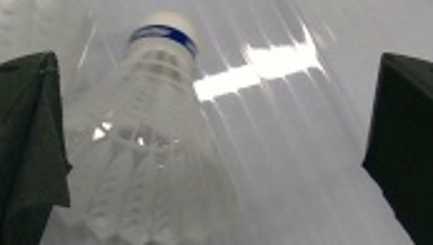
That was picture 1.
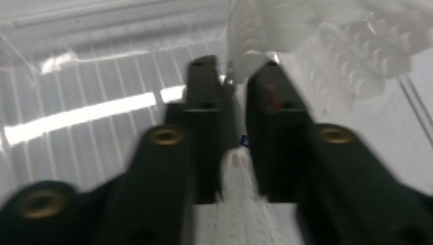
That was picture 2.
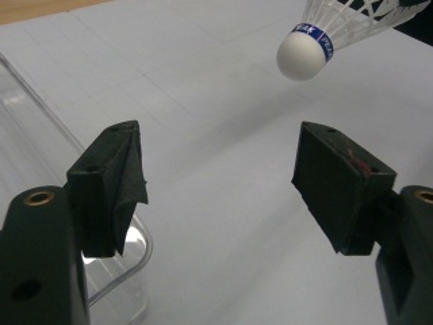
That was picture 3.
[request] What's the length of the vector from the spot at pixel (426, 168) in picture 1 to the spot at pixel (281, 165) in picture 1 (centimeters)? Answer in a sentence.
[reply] A straight line from the spot at pixel (426, 168) in picture 1 to the spot at pixel (281, 165) in picture 1 would be 11.6 centimetres long.
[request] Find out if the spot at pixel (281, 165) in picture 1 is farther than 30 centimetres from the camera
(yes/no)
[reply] no
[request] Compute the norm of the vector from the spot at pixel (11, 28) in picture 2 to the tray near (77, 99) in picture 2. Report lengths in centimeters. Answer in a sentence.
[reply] Between the spot at pixel (11, 28) in picture 2 and the tray near (77, 99) in picture 2, the distance is 5.5 centimetres.
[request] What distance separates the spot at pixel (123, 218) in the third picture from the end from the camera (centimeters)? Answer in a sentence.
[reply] From the lens, the spot at pixel (123, 218) in the third picture from the end is about 17.9 centimetres away.
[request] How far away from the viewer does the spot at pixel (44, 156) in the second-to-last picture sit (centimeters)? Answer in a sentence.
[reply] The spot at pixel (44, 156) in the second-to-last picture lies at roughly 16.4 centimetres from the camera.
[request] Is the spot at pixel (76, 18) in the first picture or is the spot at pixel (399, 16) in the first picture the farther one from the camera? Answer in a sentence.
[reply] Of the two, the spot at pixel (76, 18) in the first picture and the spot at pixel (399, 16) in the first picture, the farther is the spot at pixel (399, 16) in the first picture.
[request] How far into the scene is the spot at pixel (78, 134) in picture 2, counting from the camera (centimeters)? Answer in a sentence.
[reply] The picture puts the spot at pixel (78, 134) in picture 2 at a depth of 17.0 centimetres.
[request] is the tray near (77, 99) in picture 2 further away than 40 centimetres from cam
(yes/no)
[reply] no
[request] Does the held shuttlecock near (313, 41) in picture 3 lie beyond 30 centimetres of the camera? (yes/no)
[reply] no
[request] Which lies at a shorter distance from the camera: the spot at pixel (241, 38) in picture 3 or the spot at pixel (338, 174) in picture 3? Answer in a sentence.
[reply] When the spot at pixel (241, 38) in picture 3 and the spot at pixel (338, 174) in picture 3 are compared by distance to the camera, the closer is the spot at pixel (338, 174) in picture 3.
